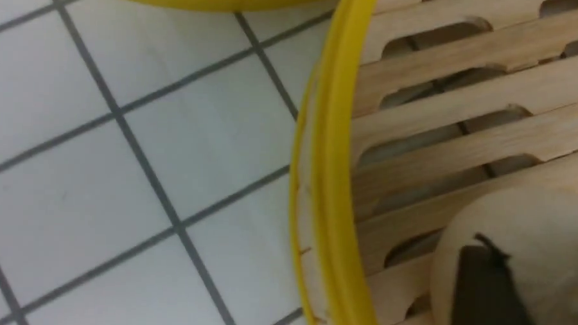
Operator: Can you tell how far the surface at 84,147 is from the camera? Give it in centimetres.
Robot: It's about 17.9cm away.
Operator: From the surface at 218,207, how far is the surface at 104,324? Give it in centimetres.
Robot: It's about 4.5cm.
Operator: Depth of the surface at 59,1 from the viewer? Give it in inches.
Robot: 7.4in, roughly.
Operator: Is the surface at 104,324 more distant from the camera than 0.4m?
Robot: no
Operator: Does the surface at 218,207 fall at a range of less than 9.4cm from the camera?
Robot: no
